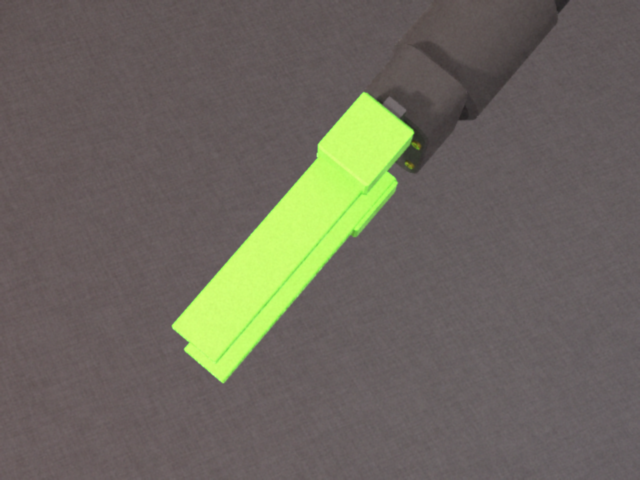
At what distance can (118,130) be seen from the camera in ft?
3.567

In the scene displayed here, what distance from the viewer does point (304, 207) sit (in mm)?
584

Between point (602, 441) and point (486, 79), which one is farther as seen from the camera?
point (602, 441)

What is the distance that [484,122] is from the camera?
1.111 meters

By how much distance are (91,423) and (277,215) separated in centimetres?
38.4

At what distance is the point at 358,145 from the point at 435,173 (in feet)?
1.645

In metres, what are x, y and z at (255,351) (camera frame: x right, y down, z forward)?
(-0.044, 0.076, 0.962)

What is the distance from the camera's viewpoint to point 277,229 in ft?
1.907

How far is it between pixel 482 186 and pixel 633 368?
0.614ft

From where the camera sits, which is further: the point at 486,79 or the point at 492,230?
the point at 492,230

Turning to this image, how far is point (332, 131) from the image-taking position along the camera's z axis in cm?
57.9

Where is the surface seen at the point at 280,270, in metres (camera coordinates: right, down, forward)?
(-0.016, 0.012, 0.578)

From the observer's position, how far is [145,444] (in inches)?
35.89

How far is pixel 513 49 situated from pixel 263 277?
0.155m

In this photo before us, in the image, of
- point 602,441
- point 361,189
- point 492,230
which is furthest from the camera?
point 492,230

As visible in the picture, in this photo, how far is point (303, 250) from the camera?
580mm

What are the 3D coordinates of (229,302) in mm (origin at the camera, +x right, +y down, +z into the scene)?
(-37, 25, 575)

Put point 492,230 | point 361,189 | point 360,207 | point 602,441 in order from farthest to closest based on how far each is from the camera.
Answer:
point 492,230, point 602,441, point 360,207, point 361,189

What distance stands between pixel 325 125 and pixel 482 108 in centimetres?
47.5

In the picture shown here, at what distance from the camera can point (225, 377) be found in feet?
2.105

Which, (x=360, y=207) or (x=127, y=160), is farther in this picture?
(x=127, y=160)

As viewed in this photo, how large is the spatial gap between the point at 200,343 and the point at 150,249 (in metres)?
0.451

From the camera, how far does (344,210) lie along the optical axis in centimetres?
58.4
